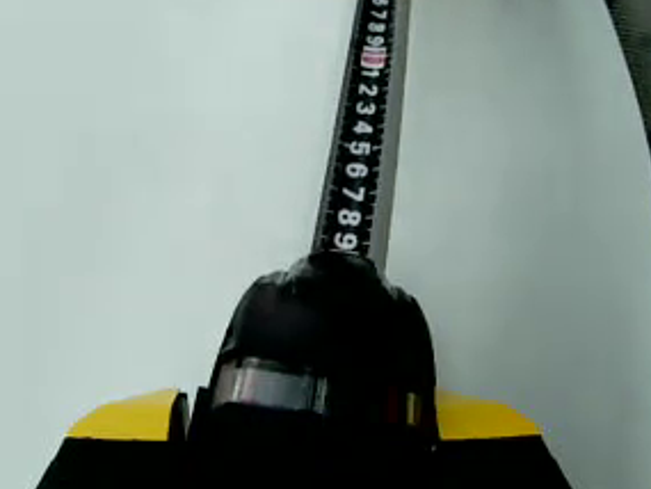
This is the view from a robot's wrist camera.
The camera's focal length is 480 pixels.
(1) How far is the spot at (266, 263) away from the black tape measure at (311, 451)?
Solution: I get 109 mm.
(2) I need to know: is the black tape measure at (311, 451) nearer the camera than the spot at (266, 263) is? True or false?
Solution: true
(3) Give the depth of the spot at (631, 362) relative to the camera.
Solution: Looks like 163 mm.
(4) How far off is the spot at (524, 65) from whoever took this picture?
Solution: Maybe 217 mm.
(5) Depth to the spot at (400, 156), please.
Solution: Looks like 198 mm.
(6) Checking: how far is the spot at (617, 110) from my camera right now?
Solution: Somewhere near 206 mm.
